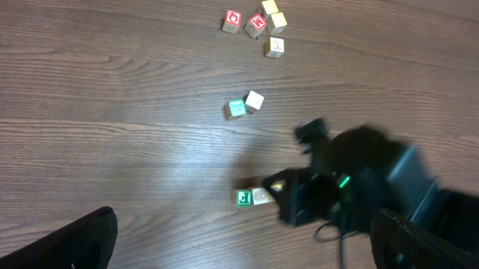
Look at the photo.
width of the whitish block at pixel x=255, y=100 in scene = 3.7 centimetres
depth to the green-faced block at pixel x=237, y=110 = 46.2 centimetres
